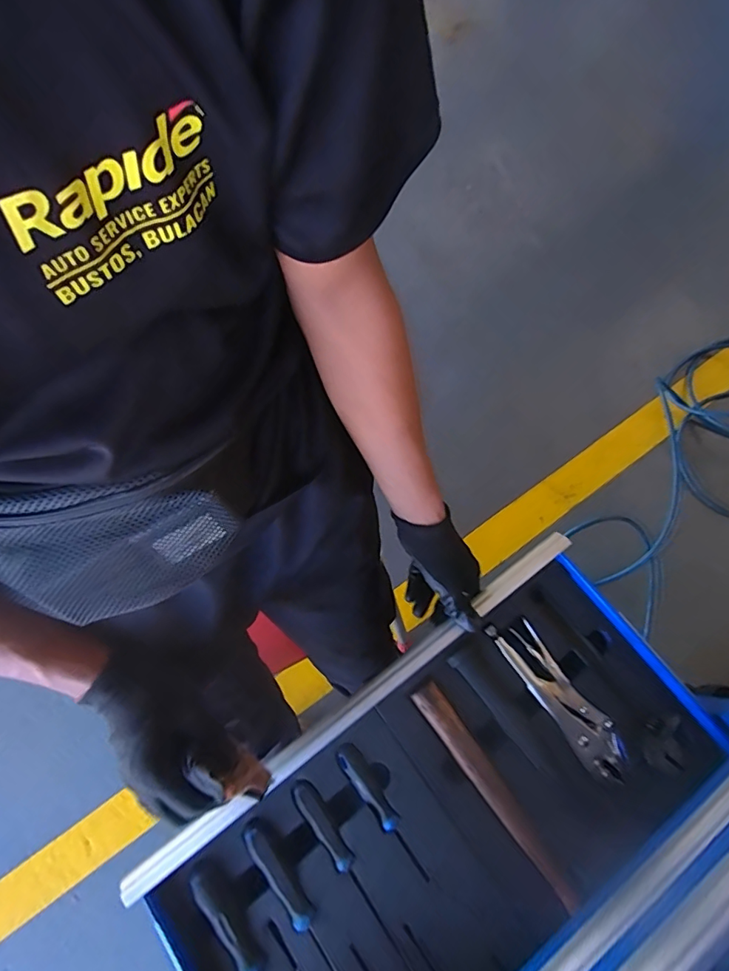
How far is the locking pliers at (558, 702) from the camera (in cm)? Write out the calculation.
Opposite edges: (510, 626), (622, 781)
Physical size across the line of sight ≈ 22.6 cm
Size in pixels = √((622 - 510)² + (781 - 626)²) = 191 px
Focal length ≈ 490 px
Distance from the camera = focal length × physical size / size in pixels = 490 × 22.6 / 191 = 58.0 cm
